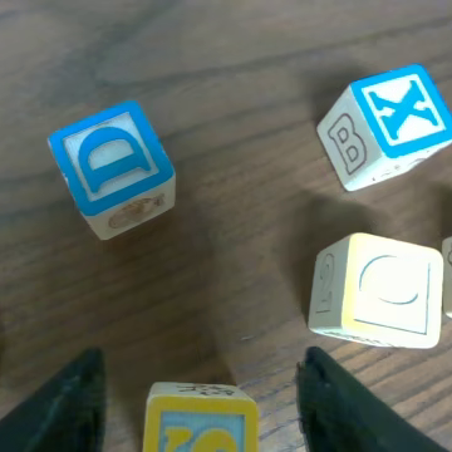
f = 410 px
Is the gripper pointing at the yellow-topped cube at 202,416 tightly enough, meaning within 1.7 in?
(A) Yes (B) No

A

